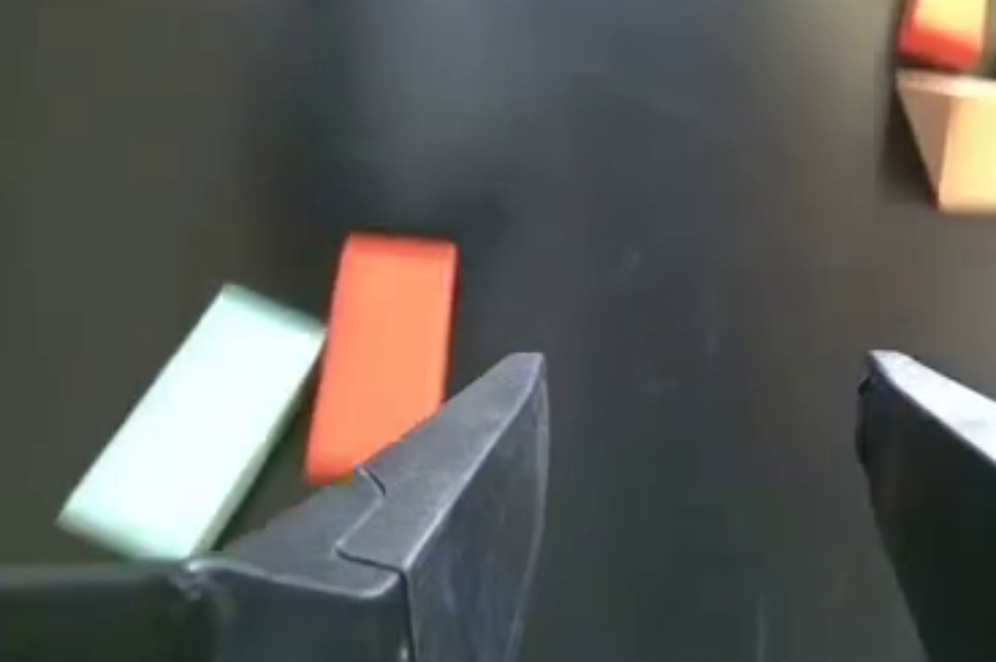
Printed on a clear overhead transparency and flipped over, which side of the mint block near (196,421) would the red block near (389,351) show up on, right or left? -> Left.
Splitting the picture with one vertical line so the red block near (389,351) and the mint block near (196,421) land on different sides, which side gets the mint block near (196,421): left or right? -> Left.
